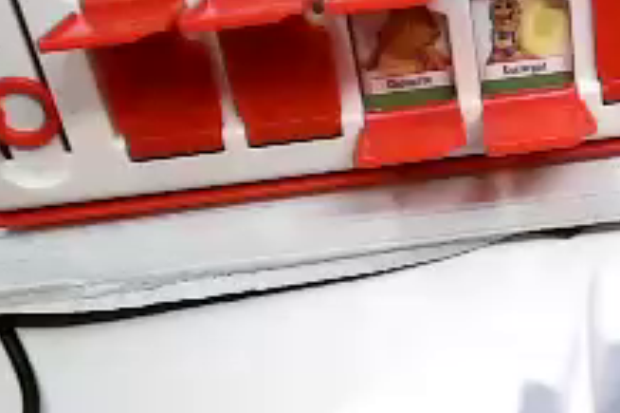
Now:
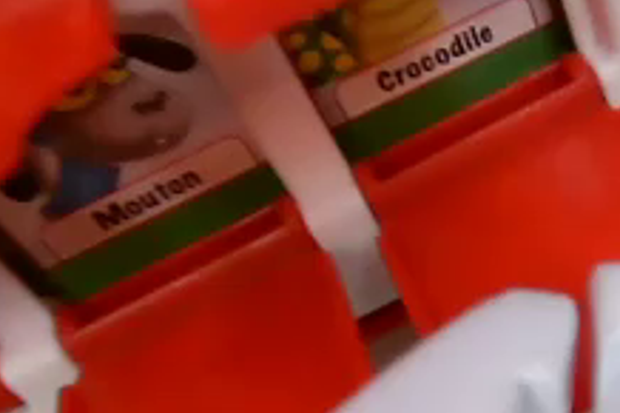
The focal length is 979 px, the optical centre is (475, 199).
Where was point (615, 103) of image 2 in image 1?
out of view
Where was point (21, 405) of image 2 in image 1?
out of view
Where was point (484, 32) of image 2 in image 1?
out of view
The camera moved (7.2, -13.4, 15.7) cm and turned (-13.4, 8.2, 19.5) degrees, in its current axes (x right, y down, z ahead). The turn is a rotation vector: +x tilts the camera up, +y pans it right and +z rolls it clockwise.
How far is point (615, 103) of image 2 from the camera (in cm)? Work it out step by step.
Same point in image 1: out of view, so can't triangulate
Estimated depth ≈ 9.7 cm
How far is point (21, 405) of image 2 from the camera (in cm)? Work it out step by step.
Same point in image 1: out of view, so can't triangulate
Estimated depth ≈ 9.7 cm
